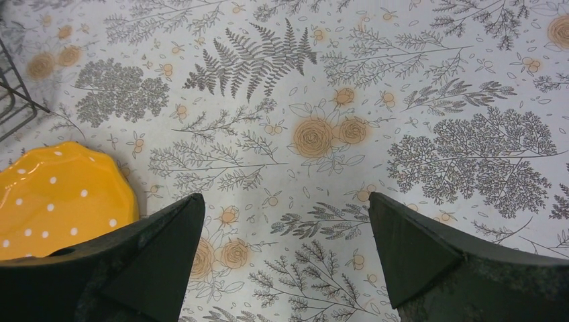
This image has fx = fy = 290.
Q1. Determine whether the yellow plate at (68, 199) is positioned to the right of the gripper in the frame. (yes/no)
A1. No

Q2. After a 4cm push forward along its pointing axis, is the end effector still shy of the yellow plate? (yes/no)
A2. Yes

